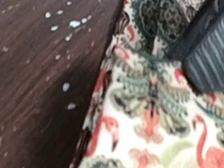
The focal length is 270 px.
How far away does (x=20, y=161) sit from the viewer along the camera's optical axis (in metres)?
0.101

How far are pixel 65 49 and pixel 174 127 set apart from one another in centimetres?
7.7

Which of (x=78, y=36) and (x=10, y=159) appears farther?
(x=78, y=36)

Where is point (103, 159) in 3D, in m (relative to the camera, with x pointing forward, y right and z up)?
(0.066, -0.002, -0.019)

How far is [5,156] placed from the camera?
0.100m

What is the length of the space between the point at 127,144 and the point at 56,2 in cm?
10.8

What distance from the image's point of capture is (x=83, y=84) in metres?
0.128

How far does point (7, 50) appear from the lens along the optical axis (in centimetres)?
12.4

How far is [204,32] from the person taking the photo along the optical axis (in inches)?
3.75

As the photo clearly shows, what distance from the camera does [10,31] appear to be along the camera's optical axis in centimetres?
13.0

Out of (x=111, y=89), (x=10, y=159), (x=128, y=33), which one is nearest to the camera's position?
(x=111, y=89)

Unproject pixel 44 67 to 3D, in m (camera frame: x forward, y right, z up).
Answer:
(0.126, -0.032, 0.008)

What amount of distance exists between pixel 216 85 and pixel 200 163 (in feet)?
0.107

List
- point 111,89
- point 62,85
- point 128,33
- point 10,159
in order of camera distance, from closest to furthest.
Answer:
point 111,89, point 10,159, point 62,85, point 128,33

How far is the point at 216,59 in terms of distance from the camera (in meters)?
0.092

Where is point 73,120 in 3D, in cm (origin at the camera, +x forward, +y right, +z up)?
(11.7, -1.7, -1.6)

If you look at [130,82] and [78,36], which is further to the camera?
[78,36]

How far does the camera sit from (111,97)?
0.244 feet

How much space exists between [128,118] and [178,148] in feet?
0.057

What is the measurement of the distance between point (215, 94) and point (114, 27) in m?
0.076

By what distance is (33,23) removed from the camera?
0.137m

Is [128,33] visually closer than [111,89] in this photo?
No
